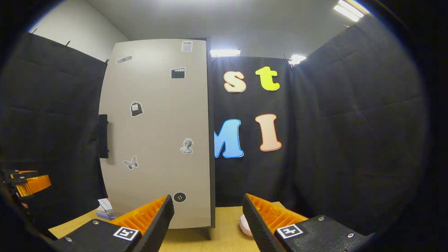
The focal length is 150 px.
Is the spot at x=271, y=230 nearer than 1.9 in to the camera or not?
(A) No
(B) Yes
Answer: A
What is the direct line distance between the spot at x=239, y=31 and the spot at x=325, y=134?
(A) 46 in
(B) 88 in
(C) 24 in
(D) 166 in
Answer: B
is the spot at x=230, y=68 further away than 80 in from cam
(A) Yes
(B) No
Answer: B
What depth does the camera see the spot at x=239, y=31 at?
(A) 46 in
(B) 130 in
(C) 77 in
Answer: C
The spot at x=270, y=72 vs the spot at x=151, y=236: is the first one farther from the camera?
(A) No
(B) Yes
Answer: B
